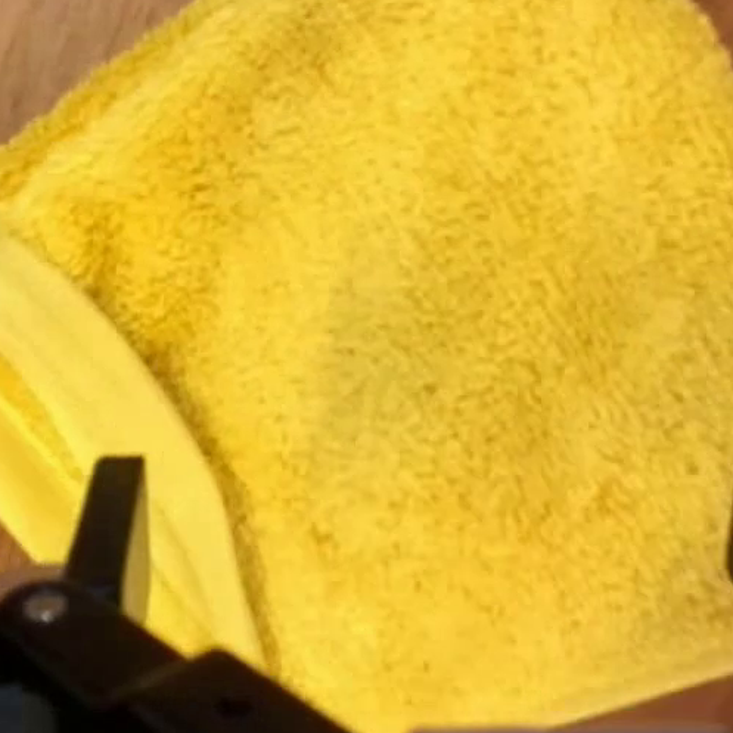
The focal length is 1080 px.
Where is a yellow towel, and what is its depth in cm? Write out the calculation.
Pixel: (481, 264)
Edges: (175, 15), (615, 710)
Span in pixels = sqrt((615 - 175)^2 + (710 - 15)^2) = 823 px
Physical span: about 17.7 cm
Depth = focal length * physical span / span in pixels = 1080 * 17.7 / 823 = 23.2 cm
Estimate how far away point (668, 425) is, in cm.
22.0
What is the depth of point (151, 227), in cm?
21.9
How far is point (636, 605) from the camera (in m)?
0.232
